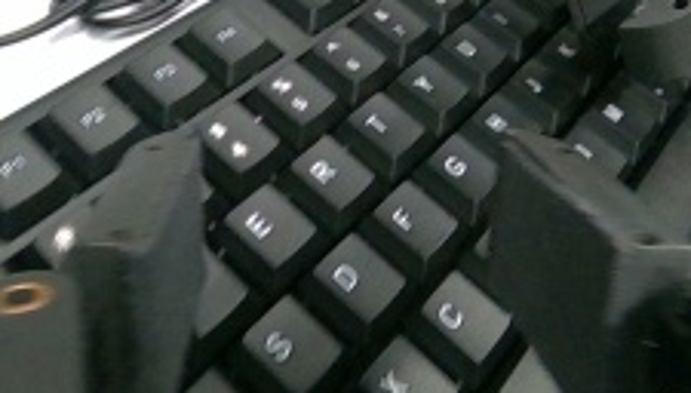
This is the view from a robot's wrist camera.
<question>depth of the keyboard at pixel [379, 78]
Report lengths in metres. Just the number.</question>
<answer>0.158</answer>
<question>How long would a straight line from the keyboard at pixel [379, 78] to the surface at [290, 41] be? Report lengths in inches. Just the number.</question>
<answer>0.9</answer>
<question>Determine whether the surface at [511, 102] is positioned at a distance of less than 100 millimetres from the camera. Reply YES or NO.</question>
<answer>NO</answer>
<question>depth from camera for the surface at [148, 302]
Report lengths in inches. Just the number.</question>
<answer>2.8</answer>
